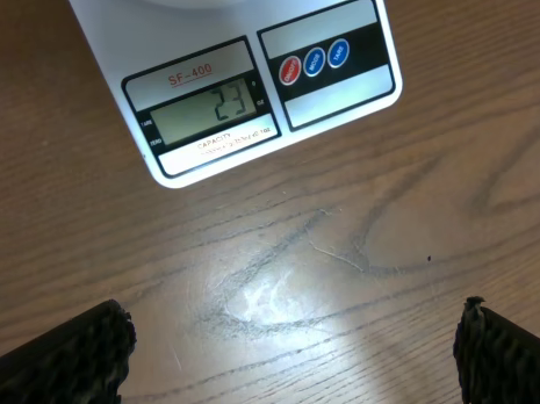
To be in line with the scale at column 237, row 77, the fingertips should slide 3.1 centimeters left.
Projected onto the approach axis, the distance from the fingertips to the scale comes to 13.3 centimeters.
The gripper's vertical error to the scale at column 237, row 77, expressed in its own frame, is 4.1 centimeters up.
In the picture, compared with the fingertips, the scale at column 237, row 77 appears higher.
